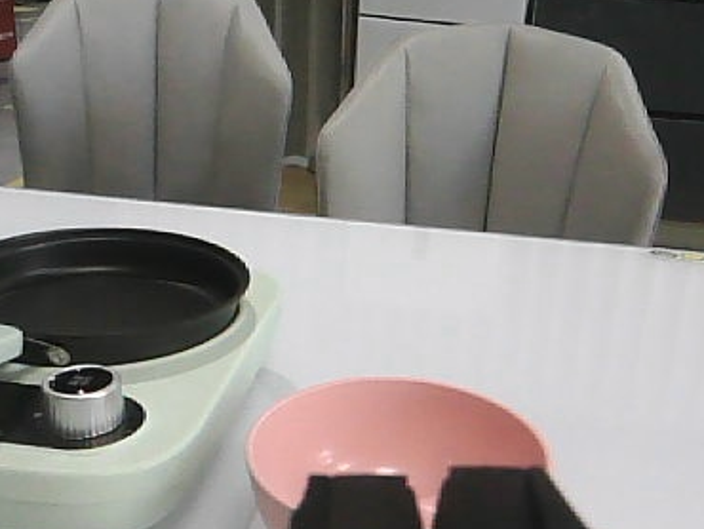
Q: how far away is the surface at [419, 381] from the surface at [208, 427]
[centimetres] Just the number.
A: 10.5
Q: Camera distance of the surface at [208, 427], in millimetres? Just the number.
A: 426
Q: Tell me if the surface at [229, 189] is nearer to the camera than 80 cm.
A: no
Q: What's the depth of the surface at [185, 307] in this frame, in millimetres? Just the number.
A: 548
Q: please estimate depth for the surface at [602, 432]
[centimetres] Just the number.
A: 54.7
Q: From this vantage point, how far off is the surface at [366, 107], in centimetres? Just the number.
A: 131.0
